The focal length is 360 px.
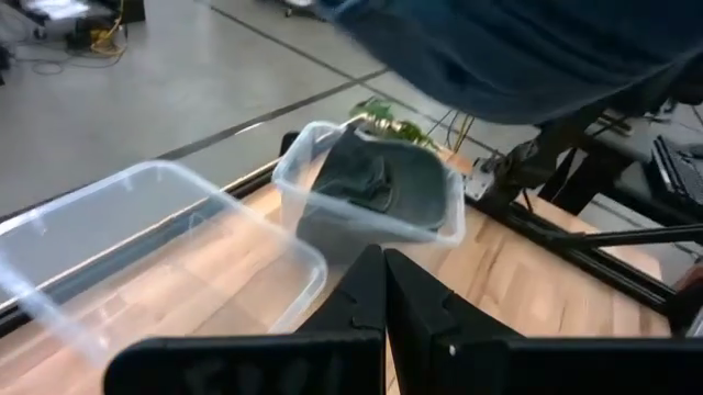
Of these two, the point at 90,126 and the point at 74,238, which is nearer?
the point at 74,238

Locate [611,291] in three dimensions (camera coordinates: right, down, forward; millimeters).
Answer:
(481, 170, 659)

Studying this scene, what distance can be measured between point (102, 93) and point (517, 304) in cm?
265.1

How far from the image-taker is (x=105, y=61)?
2546mm

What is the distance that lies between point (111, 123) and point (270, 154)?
3.052ft

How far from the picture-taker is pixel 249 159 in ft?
6.936

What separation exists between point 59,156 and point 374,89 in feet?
7.703

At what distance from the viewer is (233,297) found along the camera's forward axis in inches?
18.48

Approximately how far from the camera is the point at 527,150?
63.6 centimetres

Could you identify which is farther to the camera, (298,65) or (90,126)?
(298,65)

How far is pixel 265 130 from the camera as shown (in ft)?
7.804

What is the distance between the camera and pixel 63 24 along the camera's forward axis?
255.2 cm

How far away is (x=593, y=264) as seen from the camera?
680mm

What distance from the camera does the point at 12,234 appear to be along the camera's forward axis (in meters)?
0.309

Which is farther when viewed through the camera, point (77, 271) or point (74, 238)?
point (77, 271)

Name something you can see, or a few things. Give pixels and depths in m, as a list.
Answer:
- dark green cap (374, 188): 0.558 m

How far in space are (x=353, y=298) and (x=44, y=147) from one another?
2361 mm

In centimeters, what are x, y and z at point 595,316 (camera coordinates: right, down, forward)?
(41.3, 19.8, 60.2)
